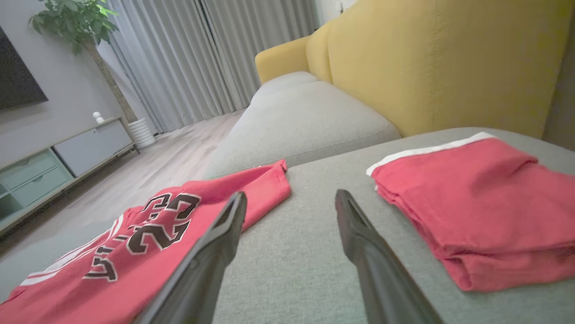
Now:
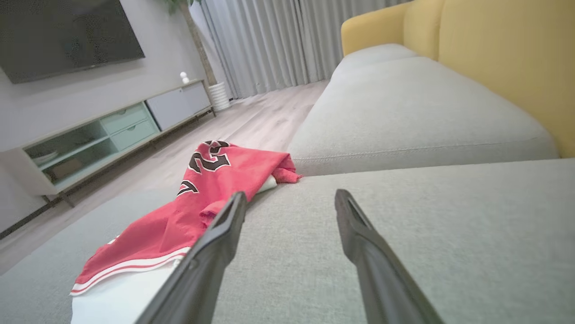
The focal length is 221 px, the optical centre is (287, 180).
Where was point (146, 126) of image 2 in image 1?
[56, 174]
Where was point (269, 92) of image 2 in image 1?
[196, 123]
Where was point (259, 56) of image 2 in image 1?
[181, 90]
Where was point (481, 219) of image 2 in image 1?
[321, 187]
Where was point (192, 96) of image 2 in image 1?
[110, 136]
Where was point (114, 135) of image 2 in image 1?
[16, 189]
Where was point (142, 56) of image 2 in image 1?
[44, 99]
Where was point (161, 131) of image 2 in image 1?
[75, 178]
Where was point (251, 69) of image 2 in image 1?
[174, 103]
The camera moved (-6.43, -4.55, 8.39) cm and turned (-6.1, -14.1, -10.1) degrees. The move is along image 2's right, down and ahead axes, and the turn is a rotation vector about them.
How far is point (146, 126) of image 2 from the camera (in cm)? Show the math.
Match in image 1: (56, 174)
Lens distortion: too large to triangulate
Depth: about 204.9 cm
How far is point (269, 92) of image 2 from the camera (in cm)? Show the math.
Match in image 1: (196, 123)
Lens distortion: small
Without the rotation = (196, 123) rotated by (6.1, 14.1, 10.1) degrees = (265, 91)
Disparity in x = 265 - 269 = -4 px, too small to triangulate
Depth: about 361.8 cm
